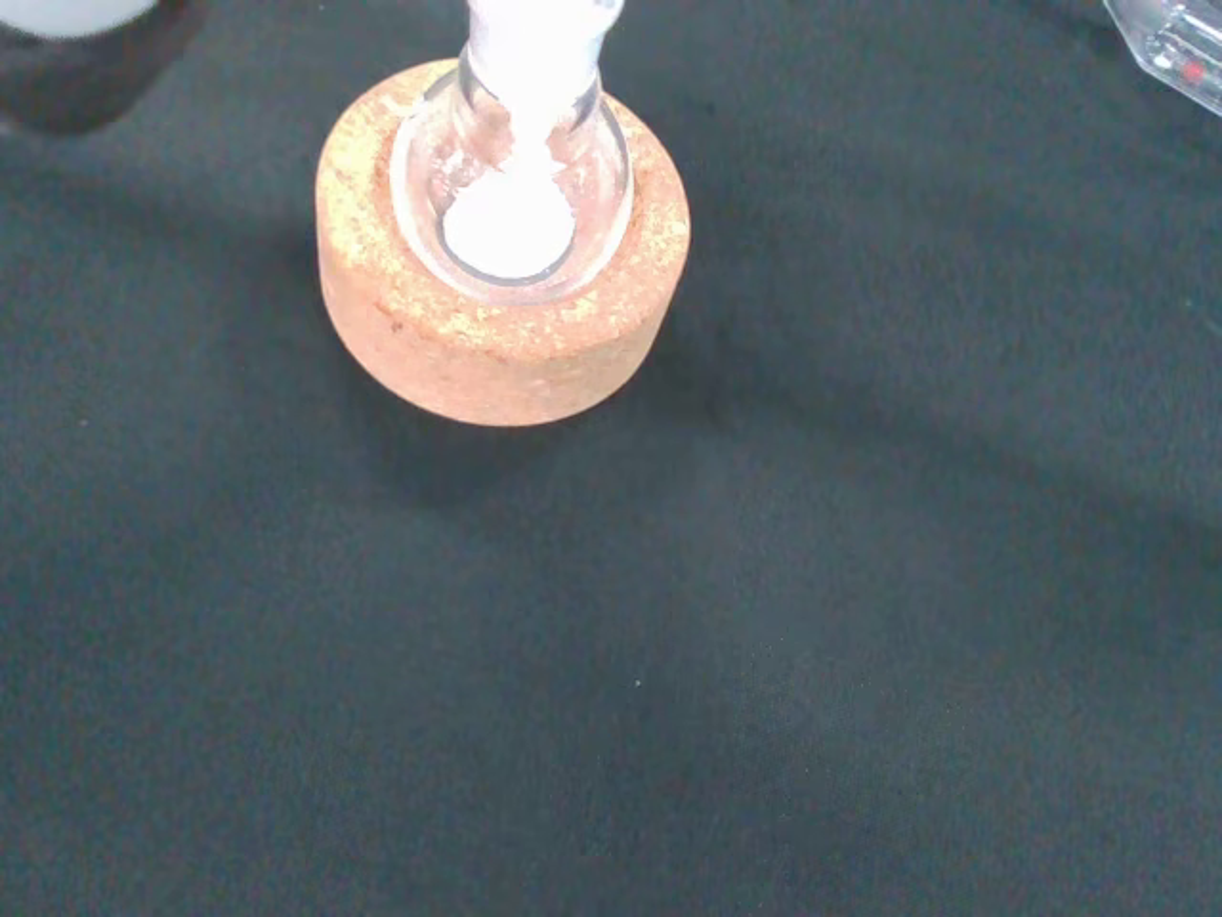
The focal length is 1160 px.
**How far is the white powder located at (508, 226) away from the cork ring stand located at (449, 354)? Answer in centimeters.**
About 2.9 centimeters, straight-line.

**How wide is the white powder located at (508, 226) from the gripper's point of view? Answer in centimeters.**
roughly 2.4 centimeters

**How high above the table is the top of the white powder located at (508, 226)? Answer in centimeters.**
It reaches 4.1 centimeters.

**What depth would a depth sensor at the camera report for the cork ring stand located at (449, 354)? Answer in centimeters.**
Approximately 23.1 centimeters.

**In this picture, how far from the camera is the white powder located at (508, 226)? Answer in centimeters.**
About 23.7 centimeters.

